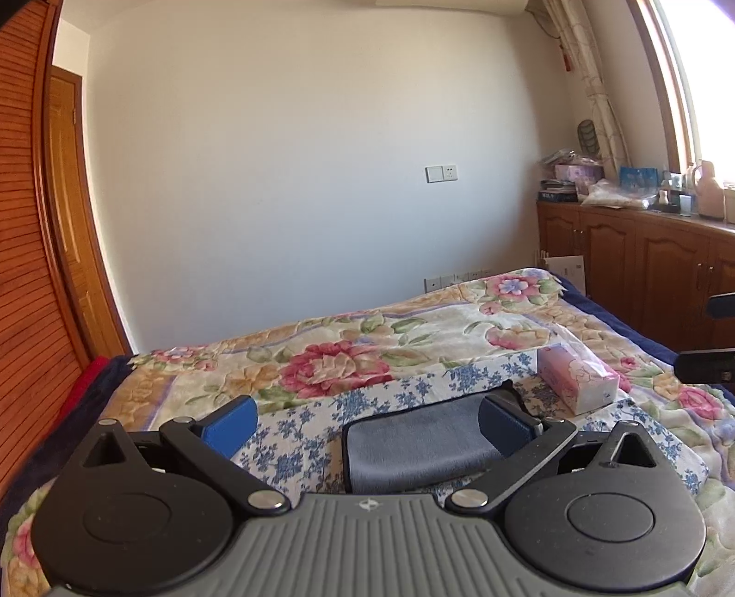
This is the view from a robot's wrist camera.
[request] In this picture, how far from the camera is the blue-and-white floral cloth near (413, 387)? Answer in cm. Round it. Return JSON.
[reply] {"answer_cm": 65}
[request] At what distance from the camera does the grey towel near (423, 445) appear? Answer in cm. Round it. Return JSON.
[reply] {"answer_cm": 47}
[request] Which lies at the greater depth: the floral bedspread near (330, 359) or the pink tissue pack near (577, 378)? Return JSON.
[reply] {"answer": "floral bedspread"}
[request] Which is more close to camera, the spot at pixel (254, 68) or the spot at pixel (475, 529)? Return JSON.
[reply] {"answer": "spot at pixel (475, 529)"}
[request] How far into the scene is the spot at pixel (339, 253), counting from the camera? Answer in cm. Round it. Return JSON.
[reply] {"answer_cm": 178}
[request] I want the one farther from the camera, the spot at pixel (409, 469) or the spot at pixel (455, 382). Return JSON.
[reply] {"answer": "spot at pixel (455, 382)"}
